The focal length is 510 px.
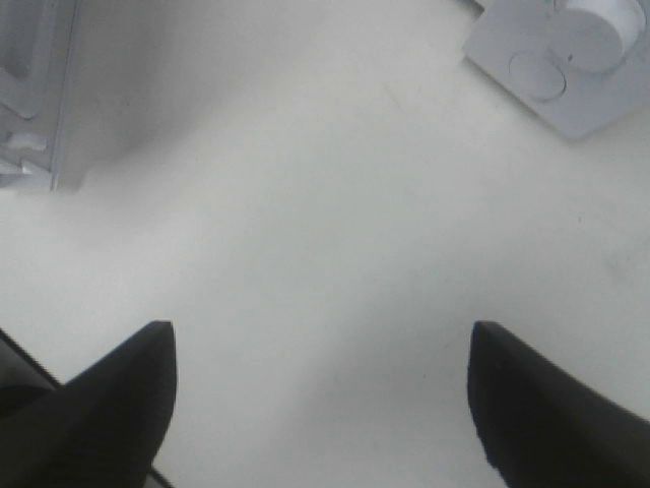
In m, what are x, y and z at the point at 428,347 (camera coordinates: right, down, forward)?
(0.063, 0.076, 0.311)

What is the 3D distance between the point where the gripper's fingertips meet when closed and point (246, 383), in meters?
0.200

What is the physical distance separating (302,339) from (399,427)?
0.255 feet

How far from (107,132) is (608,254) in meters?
0.327

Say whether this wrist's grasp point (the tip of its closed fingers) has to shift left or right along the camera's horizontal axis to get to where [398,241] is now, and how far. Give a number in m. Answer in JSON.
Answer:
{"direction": "right", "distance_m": 0.046}

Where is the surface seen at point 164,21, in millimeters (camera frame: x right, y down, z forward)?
(-104, -131, 331)

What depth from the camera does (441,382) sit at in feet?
1.013

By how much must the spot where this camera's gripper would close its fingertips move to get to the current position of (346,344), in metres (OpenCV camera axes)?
(0.013, 0.042, 0.189)

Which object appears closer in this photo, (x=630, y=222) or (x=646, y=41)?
(x=646, y=41)

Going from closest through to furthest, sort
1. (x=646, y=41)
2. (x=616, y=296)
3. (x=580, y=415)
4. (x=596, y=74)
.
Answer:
(x=580, y=415) < (x=646, y=41) < (x=596, y=74) < (x=616, y=296)

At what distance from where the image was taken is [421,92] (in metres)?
0.339

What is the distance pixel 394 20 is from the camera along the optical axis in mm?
345

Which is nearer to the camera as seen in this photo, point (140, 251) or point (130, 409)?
point (130, 409)

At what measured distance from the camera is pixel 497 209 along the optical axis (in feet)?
1.081

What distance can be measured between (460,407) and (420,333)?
0.159 ft

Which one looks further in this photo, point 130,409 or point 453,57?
point 453,57

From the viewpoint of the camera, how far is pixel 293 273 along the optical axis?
1.027ft

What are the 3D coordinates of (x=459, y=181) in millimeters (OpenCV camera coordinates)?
(87, -28, 331)

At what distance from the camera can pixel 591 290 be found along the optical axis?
1.063 feet

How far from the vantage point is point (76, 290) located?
30.4 cm

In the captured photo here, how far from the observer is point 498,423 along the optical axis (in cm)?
10.6

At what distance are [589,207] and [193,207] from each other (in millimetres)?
255

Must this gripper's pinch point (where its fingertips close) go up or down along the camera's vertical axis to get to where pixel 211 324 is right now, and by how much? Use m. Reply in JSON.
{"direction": "down", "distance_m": 0.030}

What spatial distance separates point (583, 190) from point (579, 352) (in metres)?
0.104

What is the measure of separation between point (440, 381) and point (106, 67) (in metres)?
0.285

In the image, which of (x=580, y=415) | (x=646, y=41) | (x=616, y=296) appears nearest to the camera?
(x=580, y=415)

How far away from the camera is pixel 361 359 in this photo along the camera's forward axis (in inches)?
12.13
